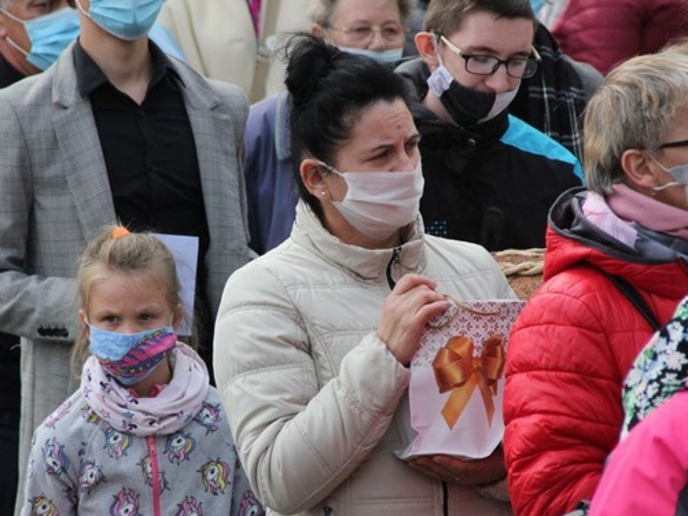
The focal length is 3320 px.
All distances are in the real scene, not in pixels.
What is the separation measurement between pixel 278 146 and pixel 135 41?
3.77 feet

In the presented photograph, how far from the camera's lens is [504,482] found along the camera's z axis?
7546 mm

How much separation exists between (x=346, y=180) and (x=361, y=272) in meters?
0.22

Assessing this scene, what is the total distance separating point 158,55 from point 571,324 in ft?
13.5

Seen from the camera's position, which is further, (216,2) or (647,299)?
(216,2)

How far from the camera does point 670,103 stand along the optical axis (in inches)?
281

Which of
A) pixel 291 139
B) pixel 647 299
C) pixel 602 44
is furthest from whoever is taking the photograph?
pixel 602 44

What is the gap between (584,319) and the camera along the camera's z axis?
667 centimetres

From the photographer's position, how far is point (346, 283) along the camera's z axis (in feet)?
25.5

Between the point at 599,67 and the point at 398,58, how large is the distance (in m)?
0.85

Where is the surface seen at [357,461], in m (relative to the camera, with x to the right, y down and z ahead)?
(0.03, 0.45, 7.34)

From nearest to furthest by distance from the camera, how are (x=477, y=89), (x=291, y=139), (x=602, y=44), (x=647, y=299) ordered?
(x=647, y=299) → (x=291, y=139) → (x=477, y=89) → (x=602, y=44)

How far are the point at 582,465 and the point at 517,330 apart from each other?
46 cm

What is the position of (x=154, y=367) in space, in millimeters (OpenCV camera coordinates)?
(-515, 296, 9007)

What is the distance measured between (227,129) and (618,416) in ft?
13.3

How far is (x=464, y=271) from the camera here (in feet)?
26.6

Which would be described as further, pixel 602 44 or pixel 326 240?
pixel 602 44

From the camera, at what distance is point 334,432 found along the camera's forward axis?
7.24 meters

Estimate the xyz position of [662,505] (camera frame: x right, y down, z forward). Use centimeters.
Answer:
(47, 36, 489)

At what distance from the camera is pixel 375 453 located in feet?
24.7

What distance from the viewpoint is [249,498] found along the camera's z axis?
8.98m

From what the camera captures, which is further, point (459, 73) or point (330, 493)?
point (459, 73)

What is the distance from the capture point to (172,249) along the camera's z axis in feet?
31.6
